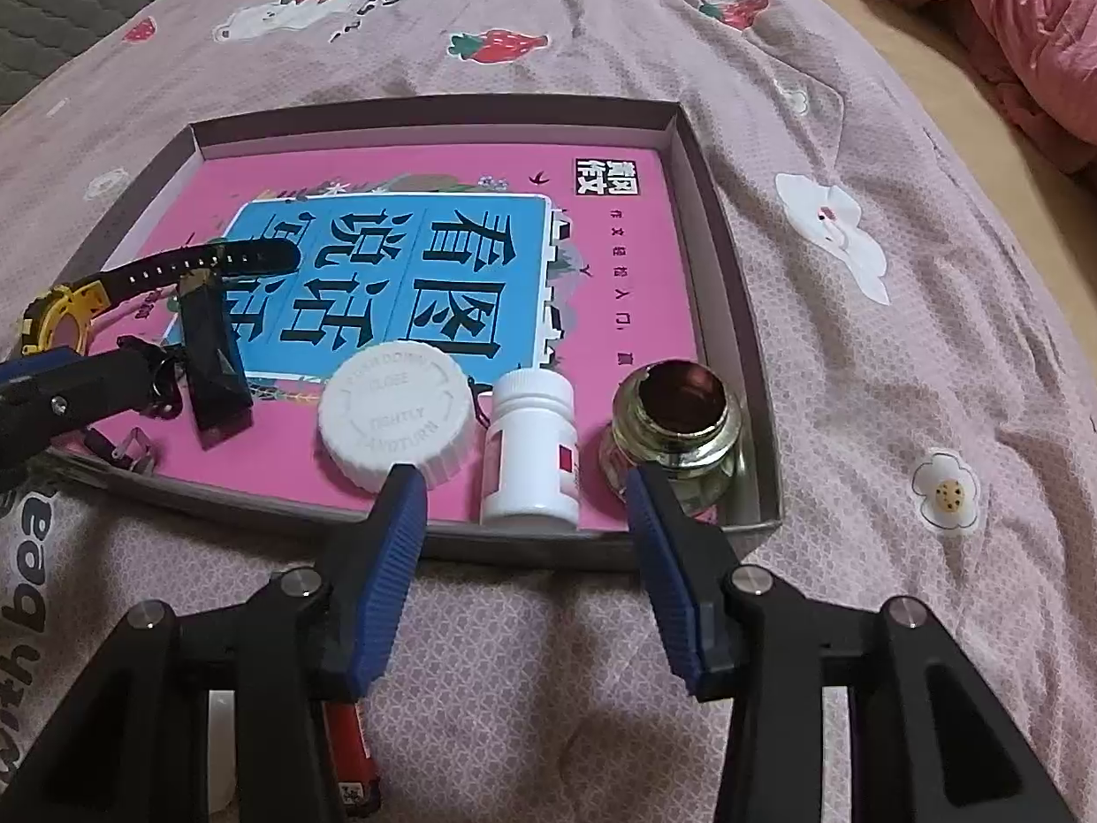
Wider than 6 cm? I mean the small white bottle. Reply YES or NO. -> NO.
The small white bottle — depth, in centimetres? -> 14.3
